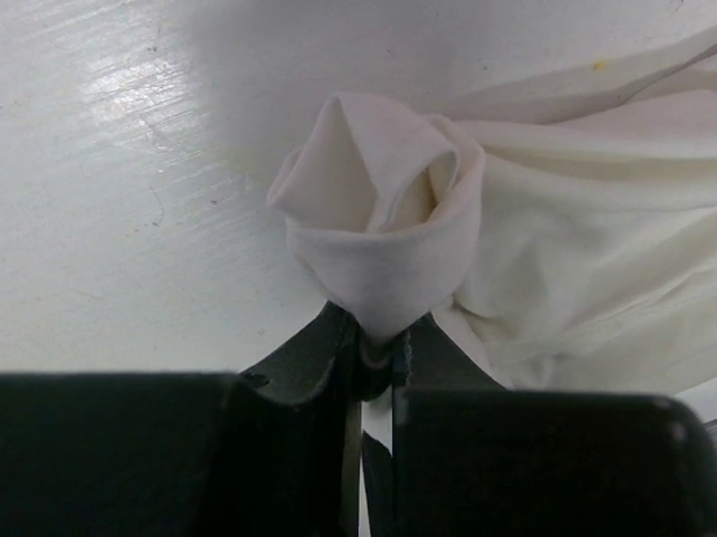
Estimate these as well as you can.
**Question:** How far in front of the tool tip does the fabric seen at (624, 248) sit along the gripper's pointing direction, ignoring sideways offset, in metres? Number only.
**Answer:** 0.022

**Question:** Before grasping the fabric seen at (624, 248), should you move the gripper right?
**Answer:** Yes.

